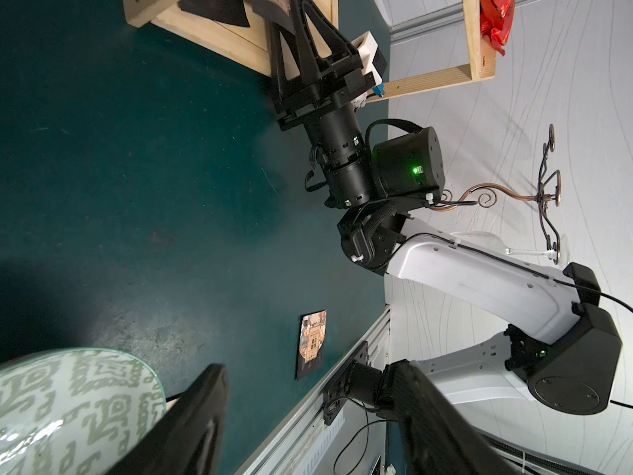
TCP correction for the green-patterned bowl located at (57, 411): left: 15.5 cm, then down: 7.8 cm
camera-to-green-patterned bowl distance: 16.2 cm
